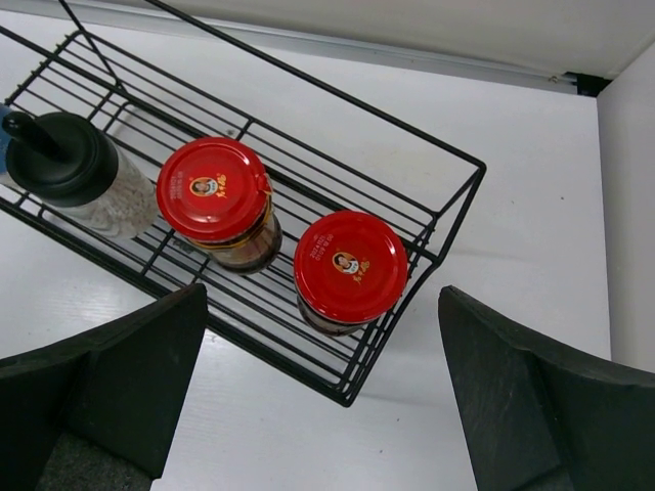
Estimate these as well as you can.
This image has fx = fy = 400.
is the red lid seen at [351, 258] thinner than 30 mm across No
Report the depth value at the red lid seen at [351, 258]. 230 mm
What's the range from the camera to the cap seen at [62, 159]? 260 mm
